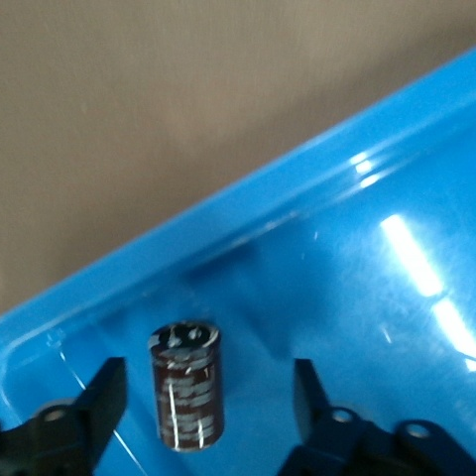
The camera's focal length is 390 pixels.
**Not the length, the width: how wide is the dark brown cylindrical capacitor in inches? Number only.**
1.0

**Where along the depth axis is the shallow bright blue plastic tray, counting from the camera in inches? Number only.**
5.8

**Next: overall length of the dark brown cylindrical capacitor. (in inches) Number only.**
1.8

